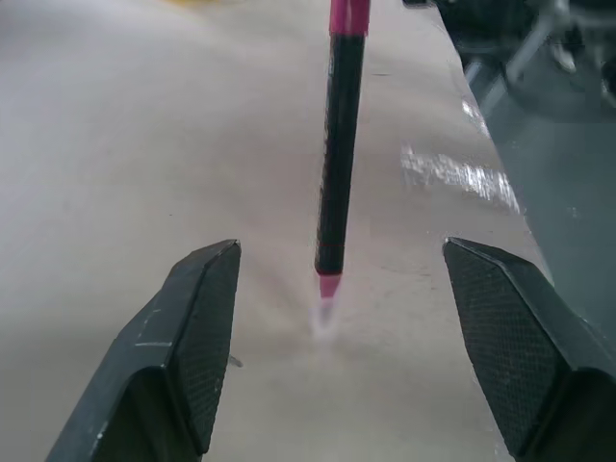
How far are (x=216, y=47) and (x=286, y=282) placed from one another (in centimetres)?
22.4

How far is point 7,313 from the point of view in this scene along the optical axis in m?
0.128

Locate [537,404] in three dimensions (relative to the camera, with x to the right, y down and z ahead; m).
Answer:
(0.037, 0.028, 0.062)

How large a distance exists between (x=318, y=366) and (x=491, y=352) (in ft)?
0.262

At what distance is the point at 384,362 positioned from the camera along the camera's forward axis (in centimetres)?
15.1

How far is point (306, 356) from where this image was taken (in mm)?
145

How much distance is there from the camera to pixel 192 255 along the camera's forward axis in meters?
0.085

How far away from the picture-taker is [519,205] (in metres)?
0.263

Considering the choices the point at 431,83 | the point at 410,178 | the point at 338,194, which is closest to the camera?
the point at 338,194

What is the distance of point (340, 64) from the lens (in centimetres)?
10.0

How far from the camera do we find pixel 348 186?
11.2cm

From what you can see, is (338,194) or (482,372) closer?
(482,372)

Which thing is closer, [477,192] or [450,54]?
[477,192]

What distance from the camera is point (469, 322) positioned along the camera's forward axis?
0.289 ft

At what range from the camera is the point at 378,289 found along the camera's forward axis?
0.176 m

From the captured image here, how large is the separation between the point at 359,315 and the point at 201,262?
0.328 ft

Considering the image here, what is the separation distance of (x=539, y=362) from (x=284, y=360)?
0.096m

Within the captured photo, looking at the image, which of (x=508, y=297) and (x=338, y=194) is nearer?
(x=508, y=297)

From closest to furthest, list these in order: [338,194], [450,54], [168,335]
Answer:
1. [168,335]
2. [338,194]
3. [450,54]

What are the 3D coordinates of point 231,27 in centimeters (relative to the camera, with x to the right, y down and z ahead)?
(-6.8, -18.0, 32.9)

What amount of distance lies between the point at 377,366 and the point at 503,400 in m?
0.081

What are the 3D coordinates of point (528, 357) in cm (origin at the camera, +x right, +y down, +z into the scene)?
(3.8, 2.1, 6.5)

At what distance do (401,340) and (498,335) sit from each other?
0.294 ft
